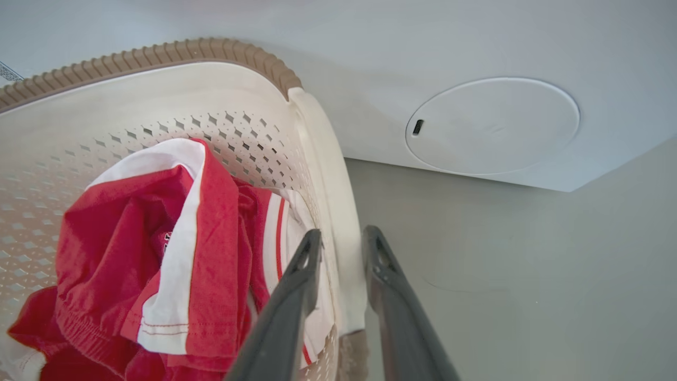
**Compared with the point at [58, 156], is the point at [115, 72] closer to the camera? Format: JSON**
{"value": true}

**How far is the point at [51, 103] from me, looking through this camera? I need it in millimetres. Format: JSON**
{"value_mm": 163}

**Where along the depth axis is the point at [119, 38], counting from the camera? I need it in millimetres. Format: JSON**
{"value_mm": 174}

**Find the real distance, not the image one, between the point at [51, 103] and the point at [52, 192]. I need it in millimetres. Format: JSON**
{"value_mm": 82}

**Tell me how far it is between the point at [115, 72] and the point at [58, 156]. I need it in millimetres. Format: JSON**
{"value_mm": 92}

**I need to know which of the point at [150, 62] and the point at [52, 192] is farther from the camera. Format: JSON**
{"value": "point at [52, 192]"}

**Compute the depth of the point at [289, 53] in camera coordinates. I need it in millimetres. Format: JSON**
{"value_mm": 180}

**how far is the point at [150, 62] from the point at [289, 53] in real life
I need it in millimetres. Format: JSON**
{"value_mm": 88}

